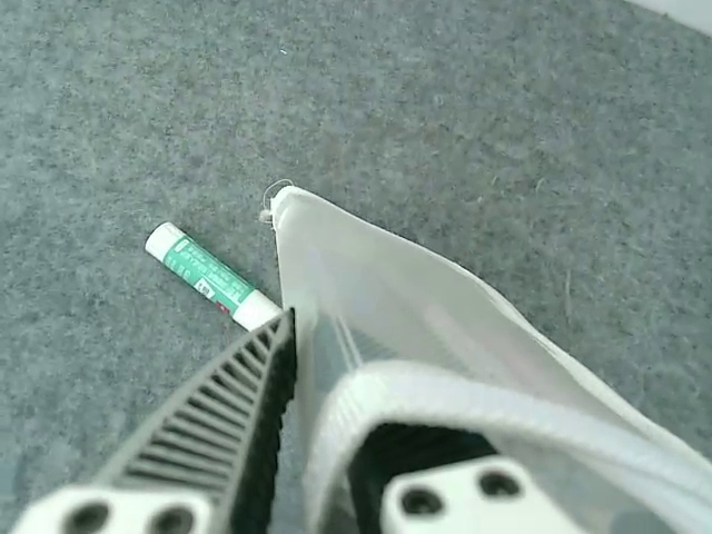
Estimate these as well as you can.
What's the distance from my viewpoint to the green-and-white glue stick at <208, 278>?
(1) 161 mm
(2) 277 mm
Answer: 2
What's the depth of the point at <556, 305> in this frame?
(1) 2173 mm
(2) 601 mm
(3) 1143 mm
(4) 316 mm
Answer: 4
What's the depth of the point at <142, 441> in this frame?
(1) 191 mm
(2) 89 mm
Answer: 2
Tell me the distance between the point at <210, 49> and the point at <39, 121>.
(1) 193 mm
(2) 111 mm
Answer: 2
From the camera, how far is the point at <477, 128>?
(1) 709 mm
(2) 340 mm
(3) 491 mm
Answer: 2
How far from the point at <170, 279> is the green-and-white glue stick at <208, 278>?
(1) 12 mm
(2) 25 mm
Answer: 2
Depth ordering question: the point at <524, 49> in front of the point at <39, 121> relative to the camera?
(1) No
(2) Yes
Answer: 1
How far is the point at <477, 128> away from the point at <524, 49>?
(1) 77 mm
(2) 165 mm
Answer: 1
